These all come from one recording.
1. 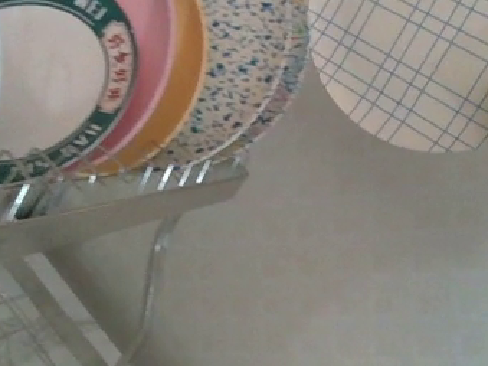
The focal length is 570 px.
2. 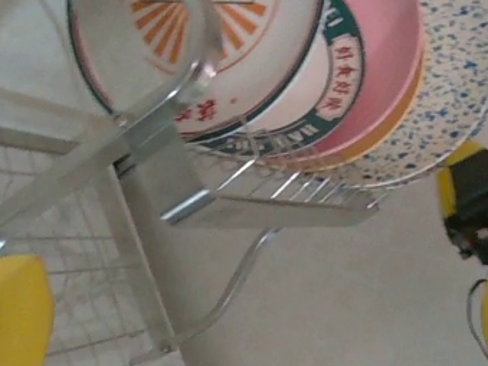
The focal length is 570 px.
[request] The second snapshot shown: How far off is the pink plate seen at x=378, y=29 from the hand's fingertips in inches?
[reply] 14.1
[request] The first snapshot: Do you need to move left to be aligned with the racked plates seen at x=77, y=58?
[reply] yes
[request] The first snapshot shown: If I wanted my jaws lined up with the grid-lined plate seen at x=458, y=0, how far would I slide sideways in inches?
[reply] right by 6.3
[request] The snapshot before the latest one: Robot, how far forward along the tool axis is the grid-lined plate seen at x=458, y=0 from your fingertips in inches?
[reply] 15.7
